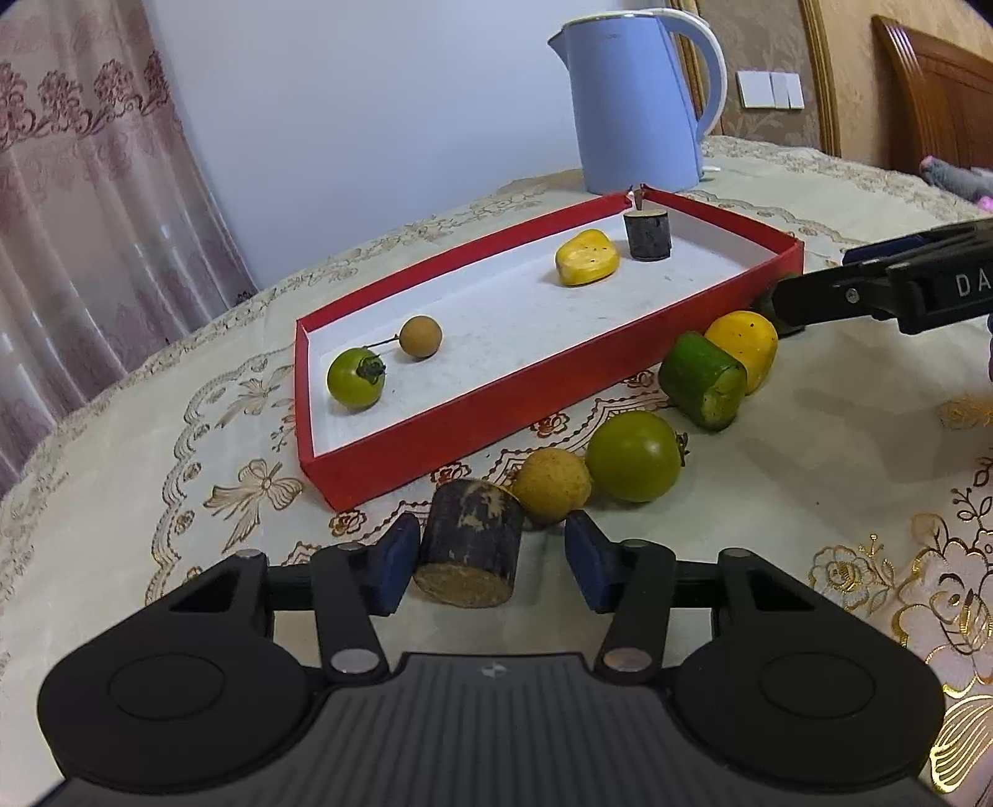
Q1. Determine the physical width of the dark cylinder @ (470, 544).
A1. 1.2 in

Q2. Which has the larger distance to the camera, the green fruit @ (636, 452) or the dark cylinder @ (470, 544)?
A2. The green fruit

Q3. Let me know the depth of the red-rimmed white tray @ (529, 346).
A3. 10.7 in

Q4. What's the spatial distance between the red-rimmed white tray @ (529, 346) and the dark cylinder @ (470, 544)?
A4. 6.4 in

